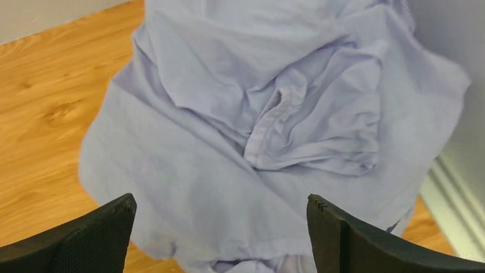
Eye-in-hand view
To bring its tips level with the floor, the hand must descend 0.178 metres.
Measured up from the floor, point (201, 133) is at 0.060 metres.
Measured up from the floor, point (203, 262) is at 0.025 metres.
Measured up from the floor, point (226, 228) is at 0.053 metres.
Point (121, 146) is 0.076 metres above the floor.
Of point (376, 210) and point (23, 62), point (23, 62) is lower.
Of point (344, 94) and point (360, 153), point (344, 94) is higher.
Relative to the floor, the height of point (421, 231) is 0.000 metres.
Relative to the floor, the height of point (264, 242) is 0.032 metres.
